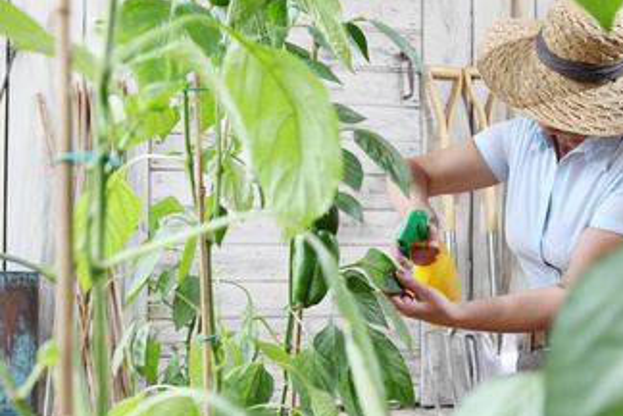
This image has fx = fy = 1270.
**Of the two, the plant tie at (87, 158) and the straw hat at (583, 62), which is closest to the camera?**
the plant tie

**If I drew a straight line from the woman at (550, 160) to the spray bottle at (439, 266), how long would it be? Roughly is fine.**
33 centimetres

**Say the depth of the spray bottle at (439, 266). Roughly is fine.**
247 centimetres

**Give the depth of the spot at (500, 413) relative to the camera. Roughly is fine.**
110 centimetres

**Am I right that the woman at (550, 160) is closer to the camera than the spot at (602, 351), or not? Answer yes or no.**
no

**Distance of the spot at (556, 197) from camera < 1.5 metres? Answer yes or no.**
no

